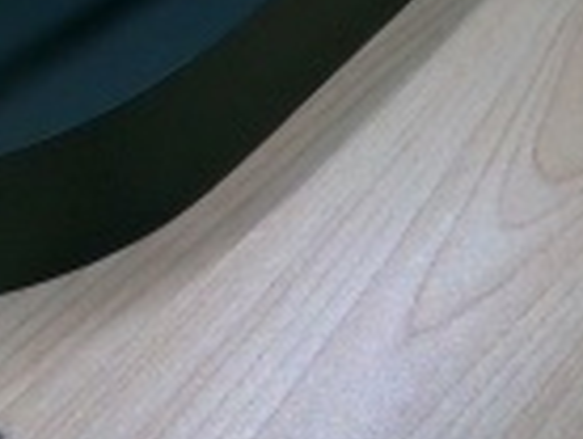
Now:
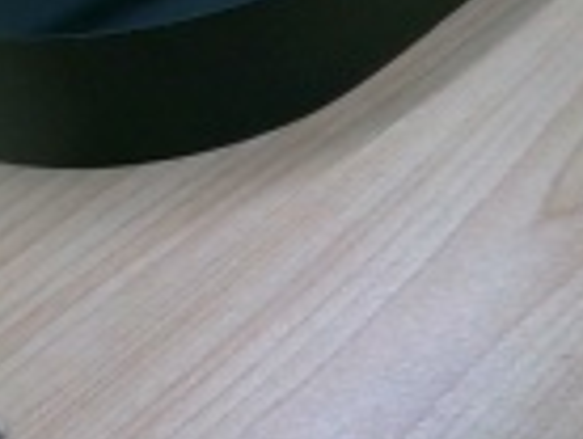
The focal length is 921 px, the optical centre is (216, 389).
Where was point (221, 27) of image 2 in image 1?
[45, 156]
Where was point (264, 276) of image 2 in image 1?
[113, 425]
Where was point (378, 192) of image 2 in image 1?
[233, 315]
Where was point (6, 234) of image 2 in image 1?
out of view
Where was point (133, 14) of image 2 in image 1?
out of view
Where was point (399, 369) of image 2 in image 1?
out of view
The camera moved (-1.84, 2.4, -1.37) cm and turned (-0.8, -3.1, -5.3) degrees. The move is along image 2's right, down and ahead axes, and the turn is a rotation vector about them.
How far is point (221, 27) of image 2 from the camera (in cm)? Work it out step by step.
Same point in image 1: (45, 156)
Lens distortion: small
Without the rotation = (45, 156) rotated by (0.8, 3.1, 5.3) degrees = (118, 132)
Parallax in y = 132 − 27 = 105 px
Pixels from centre = 132 − 389 = -257 px
Depth = (focal length × move down − pixels from centre × move ahead) / parallax = (921 × 2.4 − (-257) × (-1.37)) / 105 = (2210.4 − 352.09) / 105 = 1858.31 / 105 = 17.7 cm
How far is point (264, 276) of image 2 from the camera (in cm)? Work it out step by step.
Same point in image 1: (113, 425)
Lens distortion: small
Without the rotation = (113, 425) rotated by (0.8, 3.1, 5.3) degrees = (161, 405)
Parallax in y = 405 − 276 = 129 px
Pixels from centre = 405 − 389 = 16 px
Depth = (focal length × move down − pixels from centre × move ahead) / parallax = (921 × 2.4 − 16 × (-1.37)) / 129 = (2210.4 − (-21.92)) / 129 = 2232.32 / 129 = 17.3 cm
